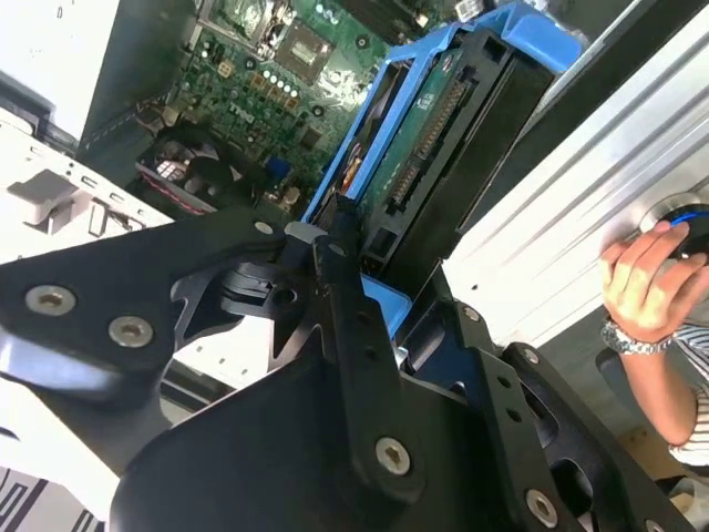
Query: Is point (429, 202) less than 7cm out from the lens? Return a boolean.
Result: false
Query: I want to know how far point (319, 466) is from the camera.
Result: 6.8cm
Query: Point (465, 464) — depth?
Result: 7.9cm
